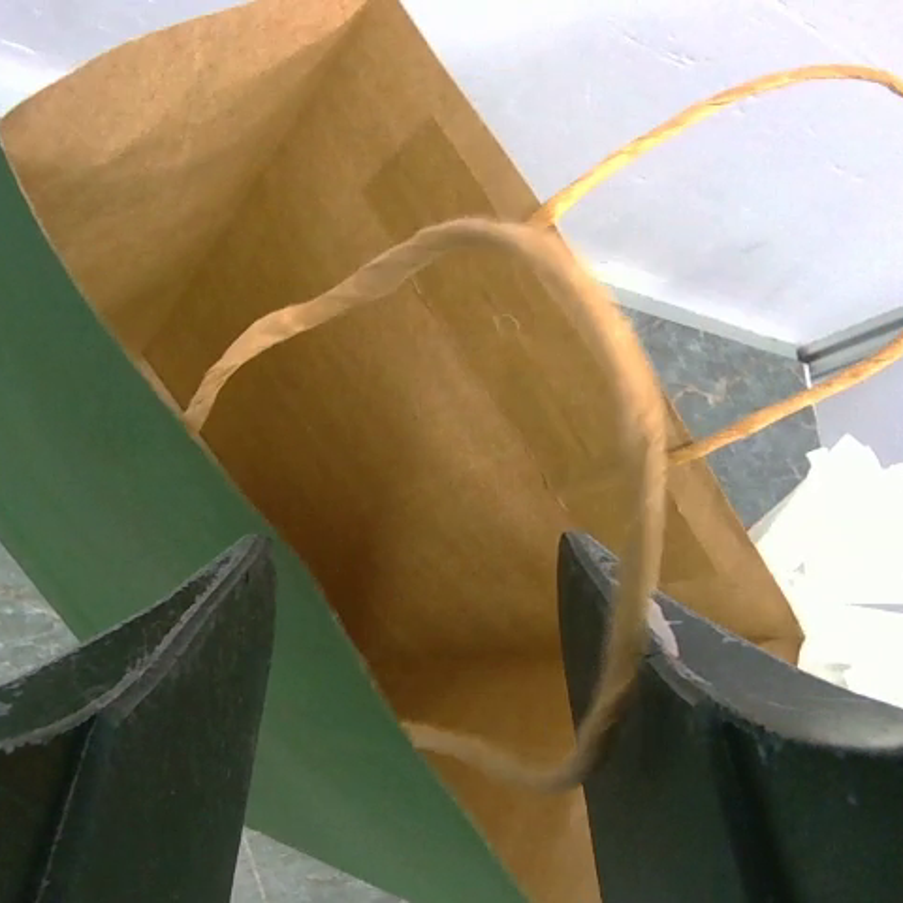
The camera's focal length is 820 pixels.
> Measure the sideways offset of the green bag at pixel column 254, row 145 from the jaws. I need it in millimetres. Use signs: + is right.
-45
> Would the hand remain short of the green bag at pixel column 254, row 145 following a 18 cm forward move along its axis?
Nope
